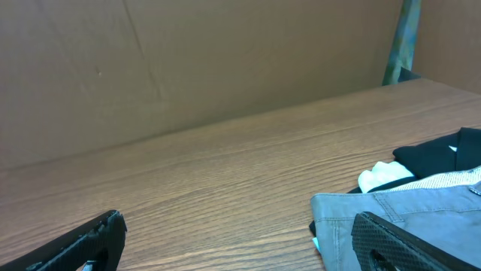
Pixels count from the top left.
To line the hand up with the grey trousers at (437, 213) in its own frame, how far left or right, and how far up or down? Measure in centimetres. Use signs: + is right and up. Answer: (20.7, -10.9)
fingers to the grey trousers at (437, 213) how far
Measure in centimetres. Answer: 26.5
